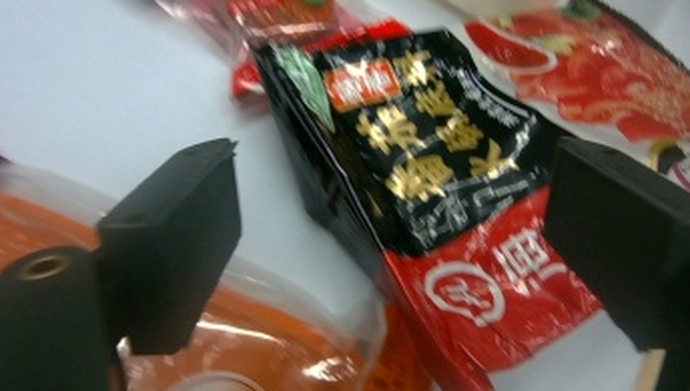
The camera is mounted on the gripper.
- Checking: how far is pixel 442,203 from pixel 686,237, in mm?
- 91 mm
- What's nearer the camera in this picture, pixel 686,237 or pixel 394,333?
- pixel 686,237
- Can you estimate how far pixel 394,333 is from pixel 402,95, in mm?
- 99 mm
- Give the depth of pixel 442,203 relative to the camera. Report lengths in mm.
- 157 mm
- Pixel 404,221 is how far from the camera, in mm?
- 153 mm
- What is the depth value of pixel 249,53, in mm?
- 199 mm
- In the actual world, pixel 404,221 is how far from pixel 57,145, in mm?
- 141 mm
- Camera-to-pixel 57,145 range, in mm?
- 178 mm
